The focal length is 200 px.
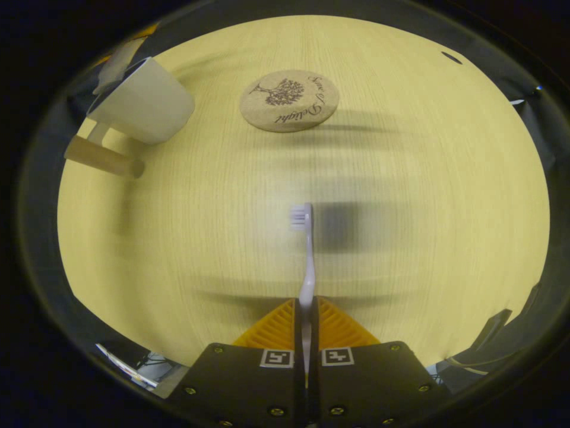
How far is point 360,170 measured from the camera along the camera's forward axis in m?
0.14

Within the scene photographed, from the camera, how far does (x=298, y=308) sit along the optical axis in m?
0.12

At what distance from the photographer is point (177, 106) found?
13.6 centimetres

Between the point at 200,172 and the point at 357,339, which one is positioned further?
the point at 200,172

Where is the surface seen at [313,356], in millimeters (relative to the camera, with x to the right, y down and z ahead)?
(11, 77, 66)

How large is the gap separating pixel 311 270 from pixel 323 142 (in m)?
0.12

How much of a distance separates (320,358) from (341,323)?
0.140 ft

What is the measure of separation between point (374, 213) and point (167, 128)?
214mm

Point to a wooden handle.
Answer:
[102,158]

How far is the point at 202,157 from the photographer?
158mm

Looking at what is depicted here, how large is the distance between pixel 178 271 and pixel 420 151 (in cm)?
26.0

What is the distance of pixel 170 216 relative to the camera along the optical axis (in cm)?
16.0

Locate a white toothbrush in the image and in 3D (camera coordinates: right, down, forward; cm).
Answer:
[309,279], at (1.8, 5.8, 13.8)

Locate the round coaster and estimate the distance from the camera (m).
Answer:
(288,99), 0.148 m

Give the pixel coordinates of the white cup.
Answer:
(142, 103)

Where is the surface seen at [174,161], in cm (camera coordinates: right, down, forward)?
(-11.3, -6.0, 16.3)

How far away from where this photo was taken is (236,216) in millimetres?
151

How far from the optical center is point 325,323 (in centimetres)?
9.8

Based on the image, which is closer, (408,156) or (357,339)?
(357,339)

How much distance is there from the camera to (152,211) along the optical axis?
16.4cm
